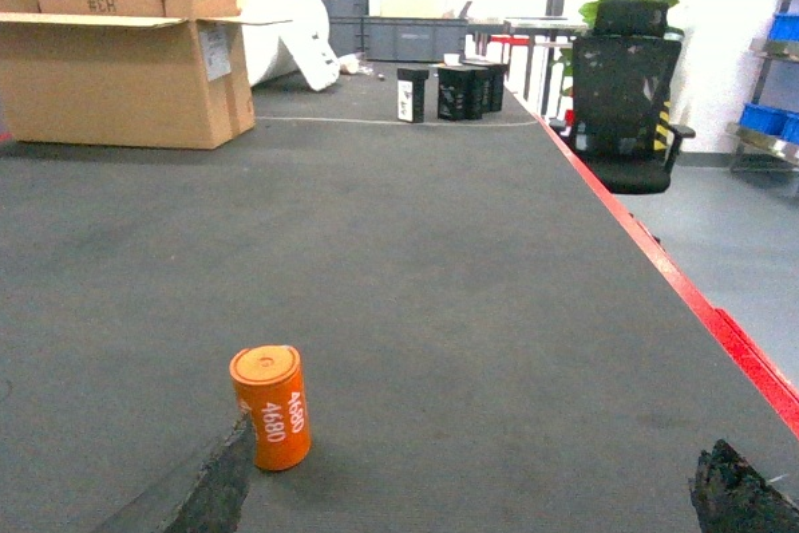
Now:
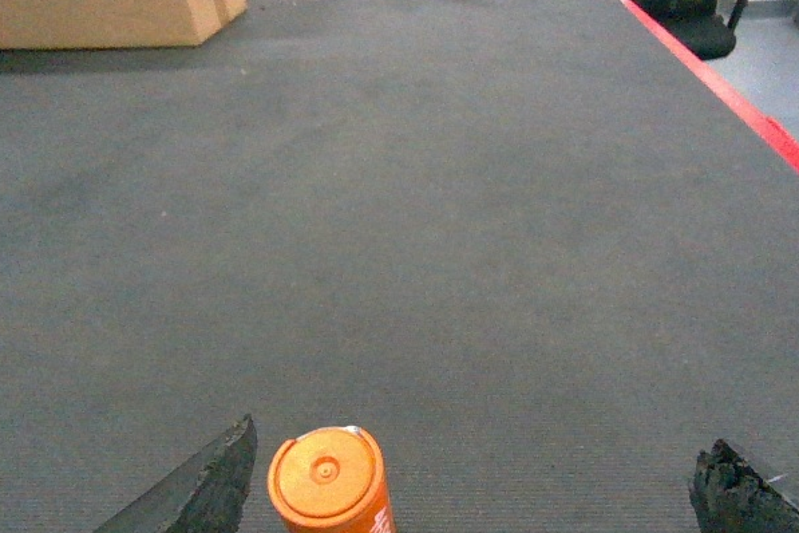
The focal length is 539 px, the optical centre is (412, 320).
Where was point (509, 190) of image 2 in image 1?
[434, 257]
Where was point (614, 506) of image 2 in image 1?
[459, 431]
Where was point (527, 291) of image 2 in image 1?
[432, 316]
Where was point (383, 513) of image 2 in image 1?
[298, 396]
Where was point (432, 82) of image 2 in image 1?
[392, 184]
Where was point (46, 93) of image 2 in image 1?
[85, 174]
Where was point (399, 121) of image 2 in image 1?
[361, 208]
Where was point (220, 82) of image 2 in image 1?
[225, 175]
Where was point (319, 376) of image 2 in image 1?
hidden
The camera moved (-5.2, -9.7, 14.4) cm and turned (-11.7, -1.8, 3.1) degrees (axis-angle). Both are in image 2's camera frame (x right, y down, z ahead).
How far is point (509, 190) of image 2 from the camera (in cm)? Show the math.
Same point in image 1: (434, 257)
Lens distortion: small
Without the rotation = (434, 257) rotated by (11.7, 1.8, -3.1) degrees = (446, 139)
Parallax in x = 446 − 509 = -63 px
Pixels from centre = 446 − 412 = 34 px
Depth = (focal length × move right − pixels from centre × move ahead) ÷ parallax = (539 × (-5.2) − 34 × 14.4) ÷ (-63) = (-2802.8 − 489.6) ÷ (-63) = -3292.4 ÷ (-63) = 52.3 cm
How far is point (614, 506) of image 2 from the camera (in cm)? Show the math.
Same point in image 1: (459, 431)
Lens distortion: small
Without the rotation = (459, 431) rotated by (11.7, 1.8, -3.1) degrees = (478, 317)
Parallax in y = 317 − 506 = -189 px
Pixels from centre = 317 − 320 = -3 px
Depth = (focal length × move down − pixels from centre × move ahead) ÷ parallax = (539 × (-9.7) − (-3) × 14.4) ÷ (-189) = (-5228.3 − (-43.2)) ÷ (-189) = -5185.1 ÷ (-189) = 27.4 cm
